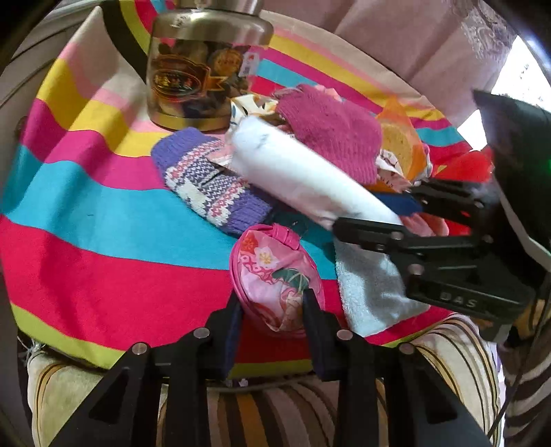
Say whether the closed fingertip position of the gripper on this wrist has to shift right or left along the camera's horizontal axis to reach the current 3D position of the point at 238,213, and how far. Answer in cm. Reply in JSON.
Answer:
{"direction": "left", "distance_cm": 2.2}

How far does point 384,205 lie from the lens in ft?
0.45

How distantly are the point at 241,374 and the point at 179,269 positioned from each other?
81 millimetres

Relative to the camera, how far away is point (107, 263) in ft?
0.37

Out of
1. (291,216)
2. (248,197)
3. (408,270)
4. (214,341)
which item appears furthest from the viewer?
(291,216)

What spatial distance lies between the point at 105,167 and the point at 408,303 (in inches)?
11.68

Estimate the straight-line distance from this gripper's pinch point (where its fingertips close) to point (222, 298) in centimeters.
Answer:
3.3

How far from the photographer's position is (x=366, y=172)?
16.2 cm

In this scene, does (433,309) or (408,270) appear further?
(433,309)

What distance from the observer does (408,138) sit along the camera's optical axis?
0.20m

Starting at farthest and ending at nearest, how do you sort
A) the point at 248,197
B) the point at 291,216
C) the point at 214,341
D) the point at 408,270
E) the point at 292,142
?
the point at 291,216, the point at 248,197, the point at 292,142, the point at 408,270, the point at 214,341

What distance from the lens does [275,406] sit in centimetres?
10.0

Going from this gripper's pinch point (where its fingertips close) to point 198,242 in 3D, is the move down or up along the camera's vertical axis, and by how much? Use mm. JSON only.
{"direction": "up", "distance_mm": 30}

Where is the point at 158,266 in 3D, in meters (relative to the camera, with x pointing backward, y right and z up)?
(-0.129, -0.076, -0.020)

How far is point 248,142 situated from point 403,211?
0.409ft

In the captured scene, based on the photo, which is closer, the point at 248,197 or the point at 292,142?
the point at 292,142

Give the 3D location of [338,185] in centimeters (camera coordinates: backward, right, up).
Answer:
(-12.7, 4.2, 3.2)

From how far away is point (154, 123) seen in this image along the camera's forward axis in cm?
19.3

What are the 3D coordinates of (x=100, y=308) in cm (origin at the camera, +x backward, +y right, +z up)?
(-9.8, -11.0, -4.7)

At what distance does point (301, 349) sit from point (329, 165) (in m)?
0.13

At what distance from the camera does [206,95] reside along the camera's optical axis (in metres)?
0.17

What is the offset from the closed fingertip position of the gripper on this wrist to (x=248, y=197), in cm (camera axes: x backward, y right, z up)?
(-1.6, -1.6, 6.2)

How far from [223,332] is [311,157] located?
0.11 meters

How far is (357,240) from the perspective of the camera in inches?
5.18

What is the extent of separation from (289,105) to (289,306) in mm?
159

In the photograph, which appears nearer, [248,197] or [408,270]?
[408,270]

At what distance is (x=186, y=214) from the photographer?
0.15 metres
